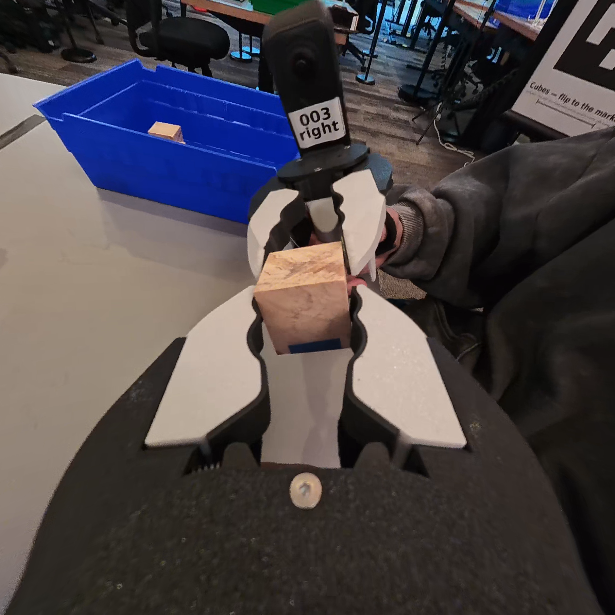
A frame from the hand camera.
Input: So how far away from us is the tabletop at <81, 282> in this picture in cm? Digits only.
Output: 29.7
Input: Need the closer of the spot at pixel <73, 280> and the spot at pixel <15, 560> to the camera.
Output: spot at pixel <15, 560>
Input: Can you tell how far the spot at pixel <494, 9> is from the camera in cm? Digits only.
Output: 195.1
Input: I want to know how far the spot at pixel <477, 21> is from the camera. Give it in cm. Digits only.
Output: 206.0
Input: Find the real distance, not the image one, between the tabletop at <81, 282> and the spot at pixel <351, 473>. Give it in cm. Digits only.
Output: 36.4
